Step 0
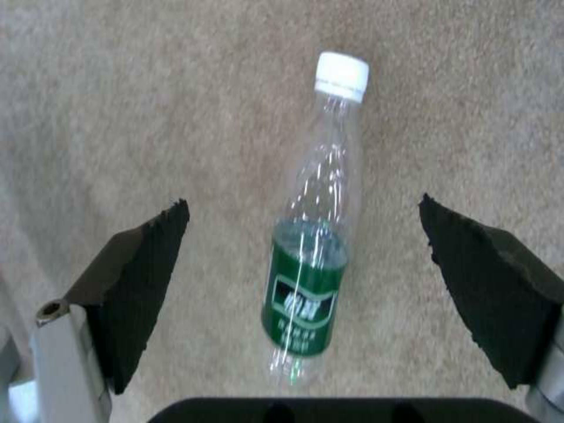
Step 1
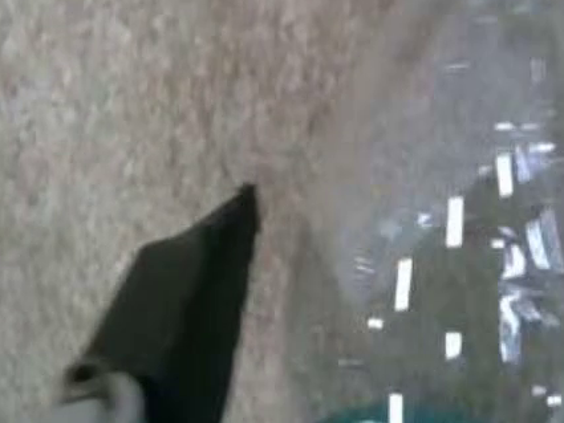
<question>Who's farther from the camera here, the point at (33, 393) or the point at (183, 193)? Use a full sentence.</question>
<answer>As for the point at (33, 393) and the point at (183, 193), the farther away is the point at (33, 393).</answer>
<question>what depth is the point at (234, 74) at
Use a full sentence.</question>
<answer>In camera coordinates, the point at (234, 74) has a depth of 153 millimetres.</answer>
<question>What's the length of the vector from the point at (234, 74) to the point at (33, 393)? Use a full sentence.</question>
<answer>The real-world distance between the point at (234, 74) and the point at (33, 393) is approximately 111 millimetres.</answer>
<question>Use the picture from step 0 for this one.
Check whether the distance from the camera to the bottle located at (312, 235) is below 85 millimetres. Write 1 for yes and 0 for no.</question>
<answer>0</answer>
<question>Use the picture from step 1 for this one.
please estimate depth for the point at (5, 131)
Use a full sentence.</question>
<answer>The point at (5, 131) lies at roughly 189 millimetres from the camera.</answer>
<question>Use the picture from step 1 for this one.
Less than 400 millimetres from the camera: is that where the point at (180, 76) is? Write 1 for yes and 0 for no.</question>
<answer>1</answer>
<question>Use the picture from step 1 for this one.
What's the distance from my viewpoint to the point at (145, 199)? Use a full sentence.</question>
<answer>From where the picture was taken, the point at (145, 199) is about 174 millimetres away.</answer>
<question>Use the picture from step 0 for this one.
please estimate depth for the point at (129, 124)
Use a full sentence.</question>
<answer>From the lens, the point at (129, 124) is about 289 millimetres away.</answer>
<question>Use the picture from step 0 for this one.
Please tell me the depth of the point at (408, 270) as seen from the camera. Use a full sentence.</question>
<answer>Measured from the camera, the point at (408, 270) is 233 millimetres away.</answer>
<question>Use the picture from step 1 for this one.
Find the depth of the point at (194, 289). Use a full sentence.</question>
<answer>The point at (194, 289) has a depth from the camera of 95 millimetres.</answer>
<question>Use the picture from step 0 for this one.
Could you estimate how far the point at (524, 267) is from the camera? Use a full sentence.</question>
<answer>The estimated depth of the point at (524, 267) from the camera is 79 millimetres.</answer>
